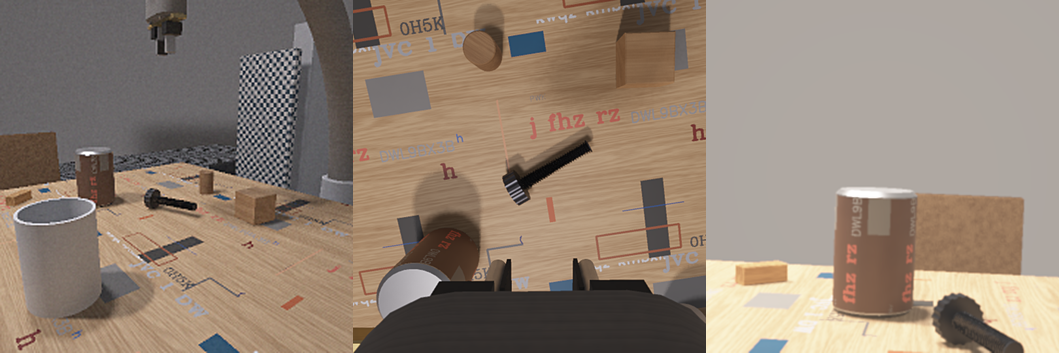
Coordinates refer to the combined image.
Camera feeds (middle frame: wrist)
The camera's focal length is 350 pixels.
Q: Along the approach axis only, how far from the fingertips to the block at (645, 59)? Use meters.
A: 0.227 meters
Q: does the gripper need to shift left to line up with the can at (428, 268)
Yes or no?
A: Yes
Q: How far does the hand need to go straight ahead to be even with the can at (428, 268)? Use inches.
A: 6.7 inches
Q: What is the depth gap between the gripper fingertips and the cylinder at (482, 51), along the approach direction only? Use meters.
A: 0.227 meters
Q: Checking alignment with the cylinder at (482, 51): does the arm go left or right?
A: Left
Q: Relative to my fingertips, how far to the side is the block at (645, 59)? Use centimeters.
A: Right 10.1 centimeters
